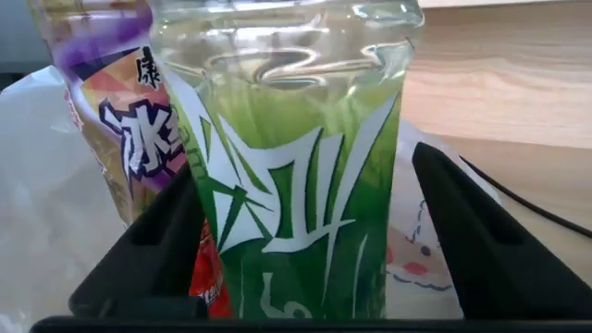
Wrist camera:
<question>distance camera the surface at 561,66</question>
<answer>34.9 cm.</answer>
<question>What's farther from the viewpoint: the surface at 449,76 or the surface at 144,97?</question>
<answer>The surface at 449,76.</answer>
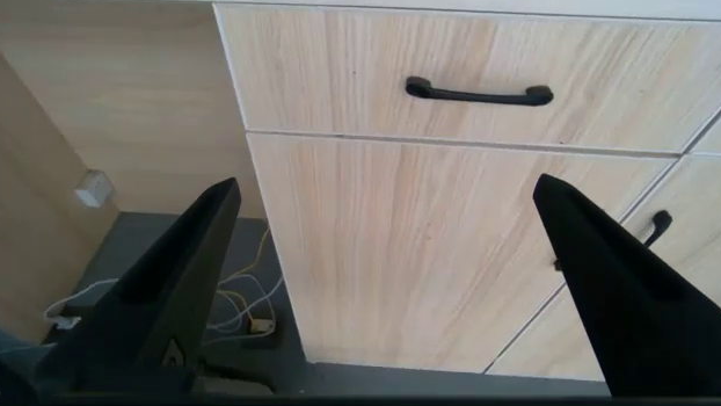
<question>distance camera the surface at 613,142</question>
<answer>40.0 cm.</answer>
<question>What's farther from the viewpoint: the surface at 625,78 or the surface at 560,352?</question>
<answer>The surface at 560,352.</answer>
